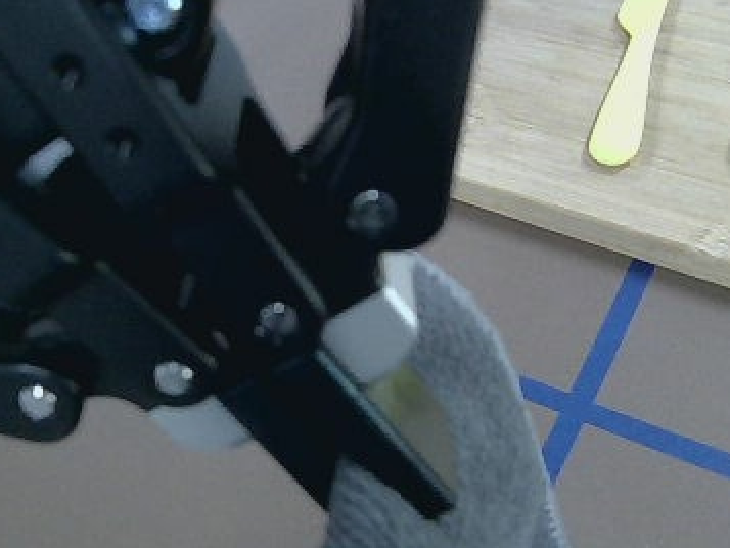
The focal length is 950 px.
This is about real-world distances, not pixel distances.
distance between the point at column 397, row 246 and the point at column 524, row 501: 3.2 in
more distant: the point at column 397, row 246 or the point at column 616, row 150: the point at column 616, row 150
3D dist the point at column 569, row 205 to the point at column 180, row 189: 14.0 in
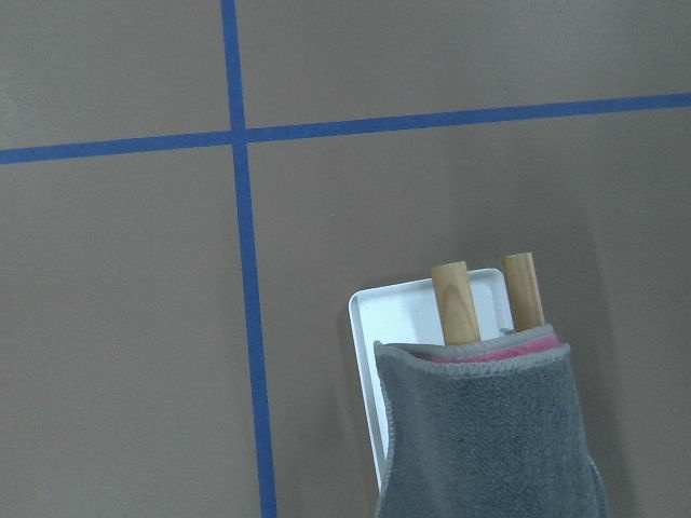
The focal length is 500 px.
distance between the point at column 663, row 386 and the point at column 690, row 110: 7.9 in
3D dist the point at column 486, row 299 to the point at column 173, row 479: 9.2 in
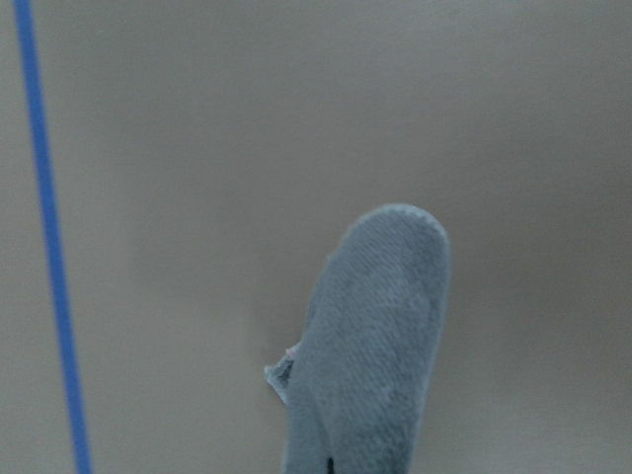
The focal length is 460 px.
distance between the point at column 561, row 278 and the point at column 277, row 337: 5.7 in
3D dist the point at column 30, row 399 to the point at column 216, row 420: 4.5 in
